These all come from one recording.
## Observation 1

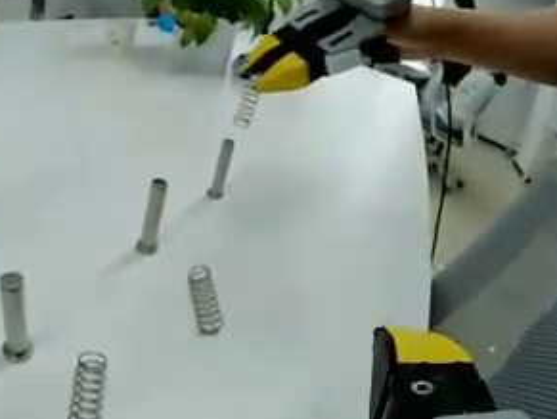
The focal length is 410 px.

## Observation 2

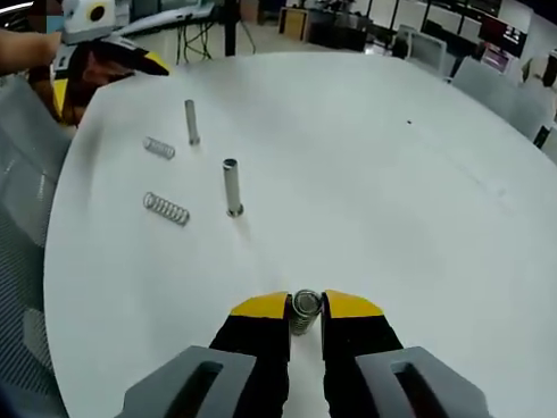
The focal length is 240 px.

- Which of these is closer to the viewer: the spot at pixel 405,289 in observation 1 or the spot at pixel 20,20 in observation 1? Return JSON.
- {"value": "spot at pixel 405,289 in observation 1"}
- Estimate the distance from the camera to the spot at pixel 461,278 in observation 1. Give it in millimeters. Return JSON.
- {"value_mm": 358}
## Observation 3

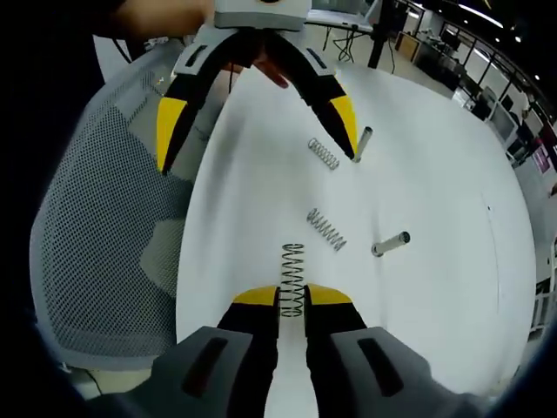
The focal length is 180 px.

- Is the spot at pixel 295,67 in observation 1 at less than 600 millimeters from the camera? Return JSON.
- {"value": true}
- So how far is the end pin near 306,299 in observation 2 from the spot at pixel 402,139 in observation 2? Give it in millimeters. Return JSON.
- {"value_mm": 326}
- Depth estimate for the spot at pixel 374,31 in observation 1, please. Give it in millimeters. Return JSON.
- {"value_mm": 325}
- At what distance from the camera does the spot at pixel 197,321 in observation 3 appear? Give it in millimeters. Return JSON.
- {"value_mm": 152}
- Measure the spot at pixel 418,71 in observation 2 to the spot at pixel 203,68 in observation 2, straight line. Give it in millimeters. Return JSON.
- {"value_mm": 844}
